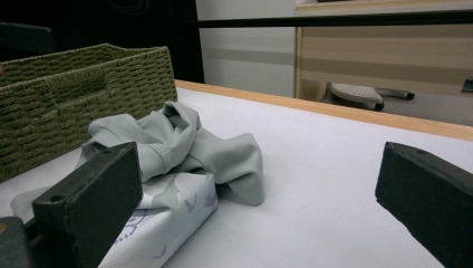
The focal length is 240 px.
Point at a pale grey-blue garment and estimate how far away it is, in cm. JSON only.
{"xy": [180, 147], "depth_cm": 22.4}
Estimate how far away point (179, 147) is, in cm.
22.3
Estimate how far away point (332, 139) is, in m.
0.35
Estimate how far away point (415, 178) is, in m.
0.08
